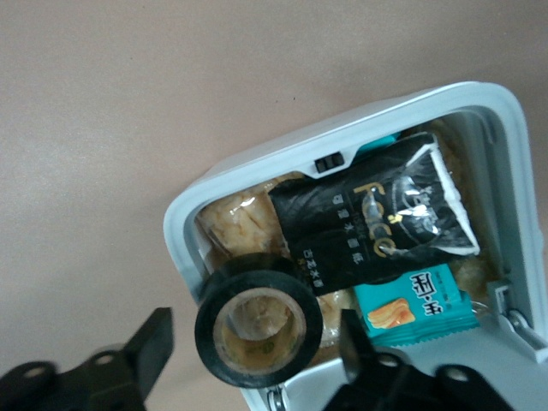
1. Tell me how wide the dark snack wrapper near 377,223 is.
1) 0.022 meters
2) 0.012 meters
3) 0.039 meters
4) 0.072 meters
4) 0.072 meters
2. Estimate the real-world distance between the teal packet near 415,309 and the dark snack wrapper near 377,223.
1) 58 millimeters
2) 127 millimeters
1) 58 millimeters
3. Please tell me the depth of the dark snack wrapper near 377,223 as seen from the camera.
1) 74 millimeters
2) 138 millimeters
2) 138 millimeters
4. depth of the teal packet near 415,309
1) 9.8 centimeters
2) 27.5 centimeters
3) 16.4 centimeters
3) 16.4 centimeters
